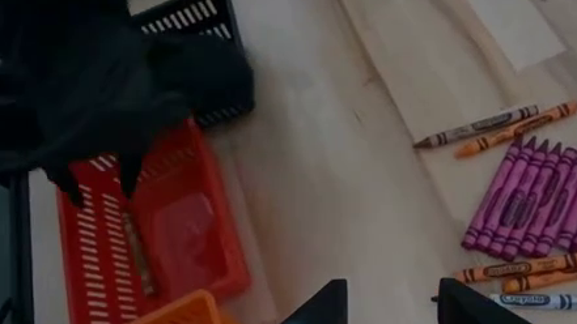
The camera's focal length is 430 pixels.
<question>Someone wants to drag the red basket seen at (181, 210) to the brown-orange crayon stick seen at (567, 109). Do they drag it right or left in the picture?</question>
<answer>Right.</answer>
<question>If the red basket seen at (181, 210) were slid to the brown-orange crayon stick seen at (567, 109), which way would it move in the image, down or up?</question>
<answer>Up.</answer>
